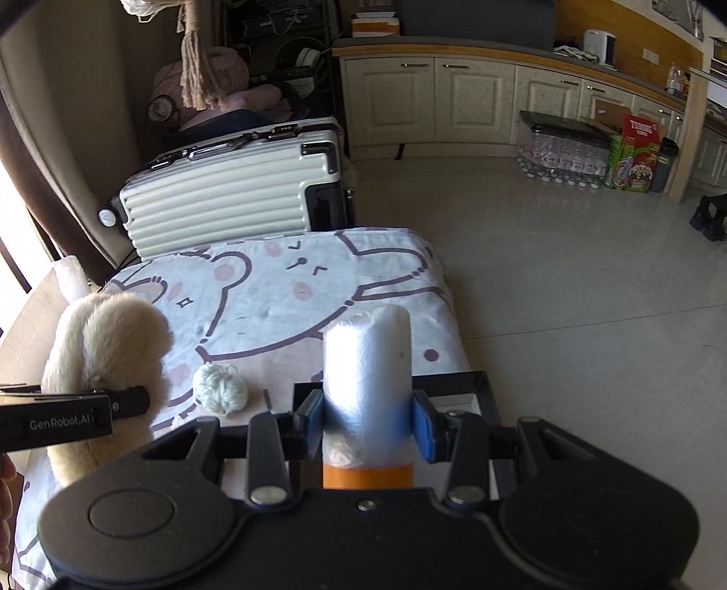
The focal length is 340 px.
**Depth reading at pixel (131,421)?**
14.5 centimeters

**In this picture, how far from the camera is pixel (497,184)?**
113.8 centimeters

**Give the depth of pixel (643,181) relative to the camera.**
109.7 centimeters

